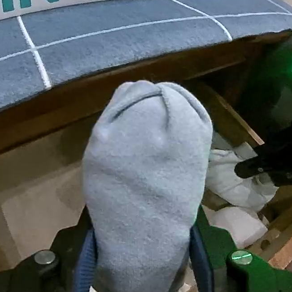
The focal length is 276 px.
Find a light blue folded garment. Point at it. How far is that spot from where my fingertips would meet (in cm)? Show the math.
Where the fingertips would meet: pixel (141, 201), depth ≈ 13.1 cm
Light blue folded garment: pixel (147, 175), depth ≈ 9.4 cm
Forward = object depth - fingertip depth = 9.4 - 13.1 = -3.7 cm
Right of the fingertips ≈ 0.2 cm
Down from the fingertips ≈ -1.9 cm
Total distance = √(forward² + right² + down²) = √((-3.7)² + 0.2² + (-1.9)²) = 4.2 cm
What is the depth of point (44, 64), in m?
0.137
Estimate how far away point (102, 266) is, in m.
0.096
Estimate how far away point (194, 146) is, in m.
0.097
